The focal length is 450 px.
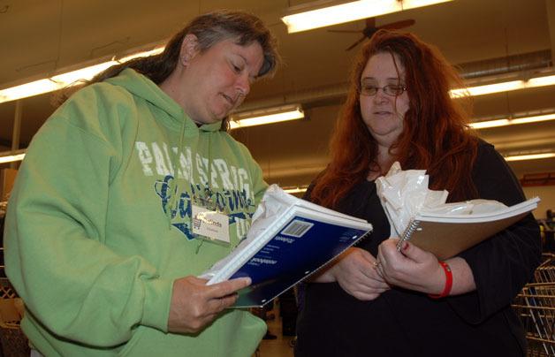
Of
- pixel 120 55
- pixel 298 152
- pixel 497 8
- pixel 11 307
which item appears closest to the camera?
pixel 11 307

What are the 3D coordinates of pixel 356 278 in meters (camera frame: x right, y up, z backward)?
(0.23, -0.29, -1.31)

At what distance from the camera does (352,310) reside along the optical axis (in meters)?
1.35

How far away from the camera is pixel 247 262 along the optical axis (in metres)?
0.96

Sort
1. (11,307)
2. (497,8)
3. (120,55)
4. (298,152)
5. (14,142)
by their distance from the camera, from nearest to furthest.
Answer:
(11,307), (120,55), (497,8), (14,142), (298,152)

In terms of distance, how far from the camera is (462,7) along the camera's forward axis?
6.32 metres

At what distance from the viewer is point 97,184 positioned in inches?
43.1

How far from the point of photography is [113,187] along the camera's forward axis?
115cm

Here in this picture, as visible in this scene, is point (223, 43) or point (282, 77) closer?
point (223, 43)

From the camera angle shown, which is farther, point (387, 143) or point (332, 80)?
point (332, 80)

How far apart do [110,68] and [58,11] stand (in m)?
5.91

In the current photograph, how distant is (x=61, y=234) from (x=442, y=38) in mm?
7361

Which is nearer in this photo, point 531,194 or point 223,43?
point 223,43

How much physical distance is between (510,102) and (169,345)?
400 inches

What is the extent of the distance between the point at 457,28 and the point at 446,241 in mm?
6787

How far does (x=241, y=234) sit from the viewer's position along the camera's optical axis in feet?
4.87

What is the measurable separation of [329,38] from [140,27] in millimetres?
2887

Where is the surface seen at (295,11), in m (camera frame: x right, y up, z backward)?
(0.17, 1.54, -4.19)

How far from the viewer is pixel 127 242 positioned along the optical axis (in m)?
1.16

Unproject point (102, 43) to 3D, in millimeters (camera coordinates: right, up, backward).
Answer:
(-2810, 2159, -7250)

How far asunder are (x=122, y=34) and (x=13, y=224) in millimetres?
6680

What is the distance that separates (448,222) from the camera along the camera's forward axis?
3.09ft

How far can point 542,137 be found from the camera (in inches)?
470
